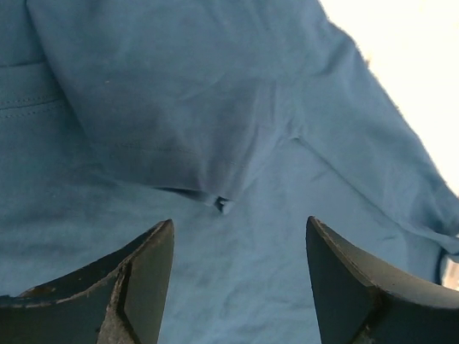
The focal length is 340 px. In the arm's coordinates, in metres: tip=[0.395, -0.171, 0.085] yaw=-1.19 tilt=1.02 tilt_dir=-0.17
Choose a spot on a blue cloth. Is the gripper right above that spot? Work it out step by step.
Blue cloth: at (238, 104)
Where the gripper would land: (164, 212)
Error right in the image ≈ 0.054 m
Error up in the image ≈ 0.069 m
Image right, in the arm's axes = (cos(yaw), sin(yaw)) = (cos(-1.19), sin(-1.19)) = (0.372, -0.928)
Image up, in the arm's axes = (-sin(yaw), cos(yaw)) = (0.928, 0.372)
Move = error right × image right + error up × image up = 0.054 × (0.372, -0.928) + 0.069 × (0.928, 0.372) = (0.084, -0.024) m
Target = tip + move = (0.395, -0.171) + (0.084, -0.024) = (0.479, -0.195) m
Distance to move = √(0.084² + (-0.024)²) = 0.087 m
Lined up (within 0.02 m)? 0.087 ≥ 0.02, so no
